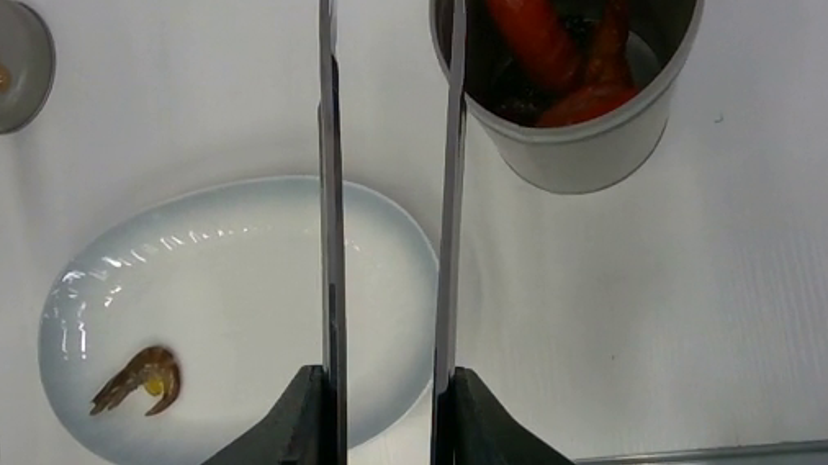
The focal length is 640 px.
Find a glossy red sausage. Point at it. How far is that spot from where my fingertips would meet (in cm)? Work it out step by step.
Where the fingertips would meet: at (391, 385), depth ≈ 14.9 cm
Glossy red sausage: at (522, 7), depth ≈ 28.6 cm
Ahead = object depth - fingertip depth = 28.6 - 14.9 = 13.7 cm
Right of the fingertips ≈ 5.7 cm
Down from the fingertips ≈ -15.1 cm
Straight-line distance = √(ahead² + right² + down²) = √(13.7² + 5.7² + (-15.1)²) = 21.2 cm
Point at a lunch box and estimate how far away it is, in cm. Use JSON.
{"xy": [575, 146], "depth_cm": 26.7}
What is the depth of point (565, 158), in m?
0.291
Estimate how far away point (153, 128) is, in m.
0.482
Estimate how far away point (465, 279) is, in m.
0.409
